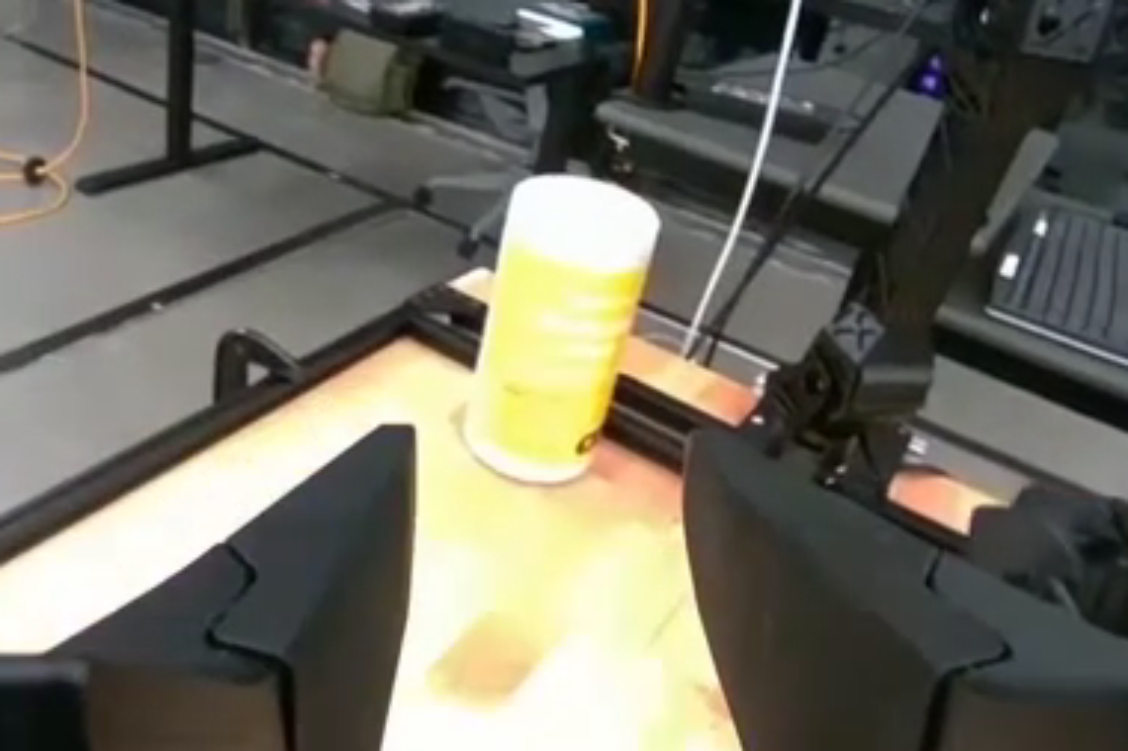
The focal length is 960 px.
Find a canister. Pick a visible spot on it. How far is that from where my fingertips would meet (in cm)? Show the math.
Where the fingertips would meet: pixel (546, 468), depth: about 11.0 cm
Canister: pixel (559, 328), depth: about 67.9 cm
Forward = object depth - fingertip depth = 67.9 - 11.0 = 56.9 cm
Right of the fingertips: about 6.2 cm
Down from the fingertips: about 0.0 cm
Distance = sqrt(forward^2 + right^2 + down^2) = sqrt(56.9^2 + 6.2^2 + 0.0^2) = 57.2 cm
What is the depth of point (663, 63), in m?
1.210
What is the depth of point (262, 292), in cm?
270.7
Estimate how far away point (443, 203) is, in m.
3.461
